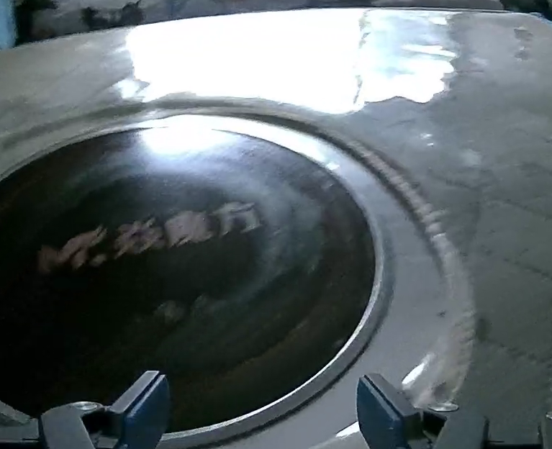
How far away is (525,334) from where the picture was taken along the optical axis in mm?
220

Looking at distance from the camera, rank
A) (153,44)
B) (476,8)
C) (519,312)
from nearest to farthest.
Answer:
(519,312) < (153,44) < (476,8)

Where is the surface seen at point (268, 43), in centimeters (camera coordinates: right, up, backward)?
(-0.7, 17.3, -49.4)

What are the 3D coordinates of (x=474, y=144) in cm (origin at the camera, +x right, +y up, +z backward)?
(13.8, 5.6, -35.5)

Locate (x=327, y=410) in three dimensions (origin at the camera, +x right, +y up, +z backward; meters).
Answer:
(0.019, -0.068, -0.189)

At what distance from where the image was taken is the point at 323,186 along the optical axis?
0.311 meters

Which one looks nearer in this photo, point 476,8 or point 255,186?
point 255,186

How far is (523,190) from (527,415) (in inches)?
6.66

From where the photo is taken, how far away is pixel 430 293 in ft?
0.787

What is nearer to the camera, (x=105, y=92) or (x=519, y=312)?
(x=519, y=312)

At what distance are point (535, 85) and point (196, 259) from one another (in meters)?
0.380

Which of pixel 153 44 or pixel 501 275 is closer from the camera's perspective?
pixel 501 275

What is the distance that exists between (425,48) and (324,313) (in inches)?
14.83

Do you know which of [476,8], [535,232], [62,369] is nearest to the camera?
[62,369]

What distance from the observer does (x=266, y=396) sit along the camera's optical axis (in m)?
0.197

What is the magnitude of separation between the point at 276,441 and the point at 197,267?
3.99 inches

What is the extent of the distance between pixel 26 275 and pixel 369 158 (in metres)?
0.212

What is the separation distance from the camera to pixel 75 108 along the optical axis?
1.247 ft

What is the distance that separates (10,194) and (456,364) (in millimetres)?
260

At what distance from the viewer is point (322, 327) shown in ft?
0.739

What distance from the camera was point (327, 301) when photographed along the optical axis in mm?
238

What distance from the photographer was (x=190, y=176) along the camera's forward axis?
12.37 inches

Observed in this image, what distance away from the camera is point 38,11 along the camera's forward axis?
57.69 inches
